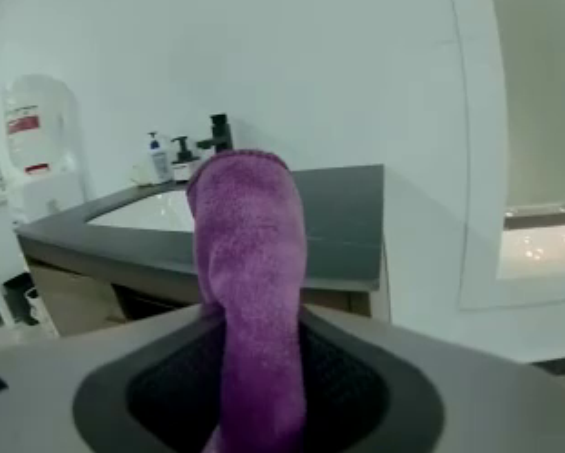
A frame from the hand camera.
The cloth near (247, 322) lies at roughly 9 centimeters from the camera.
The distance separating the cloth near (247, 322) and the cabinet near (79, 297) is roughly 57 centimeters.
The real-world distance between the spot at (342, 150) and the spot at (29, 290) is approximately 181 centimeters.
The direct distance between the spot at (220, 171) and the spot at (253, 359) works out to 7 centimeters.
